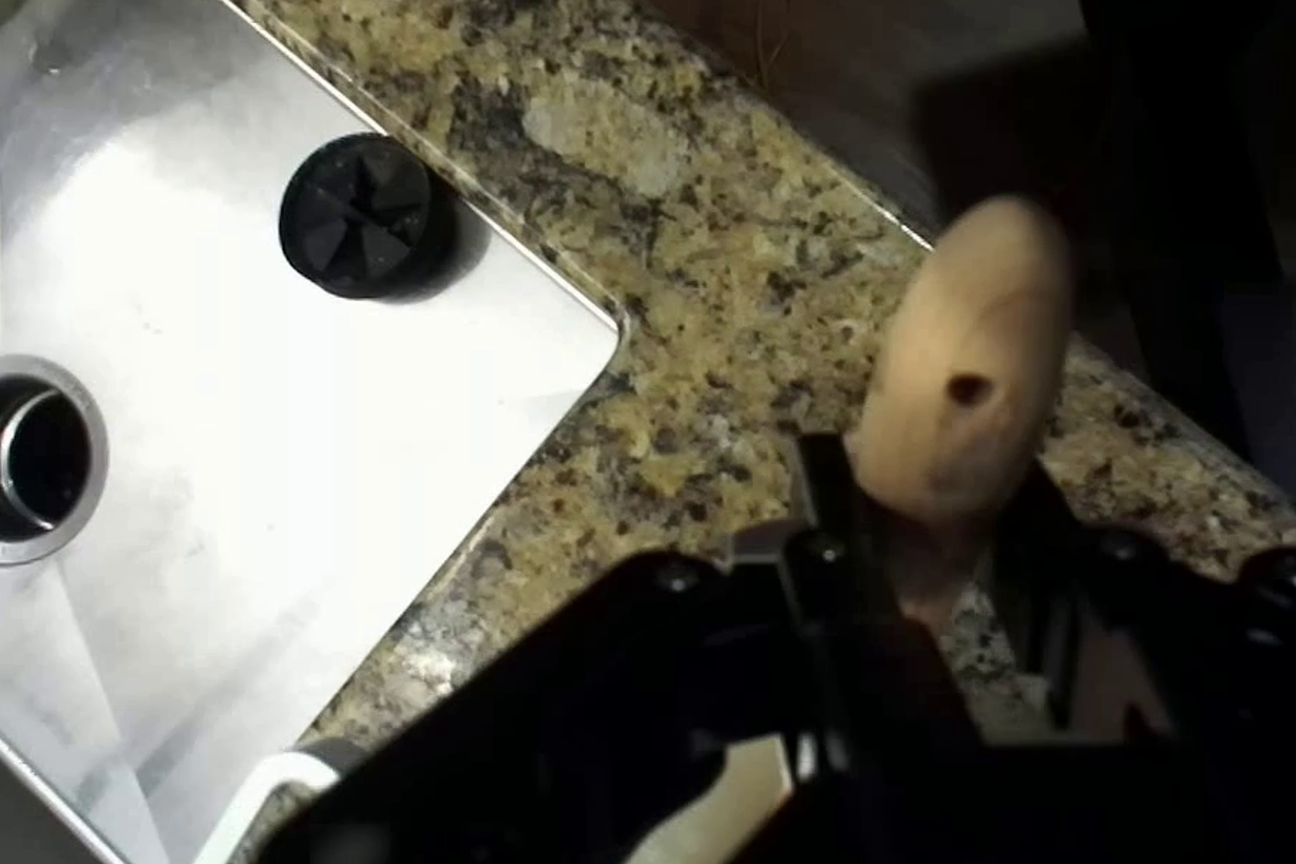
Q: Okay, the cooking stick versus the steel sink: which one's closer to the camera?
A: cooking stick
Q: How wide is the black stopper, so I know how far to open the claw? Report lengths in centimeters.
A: 8.7
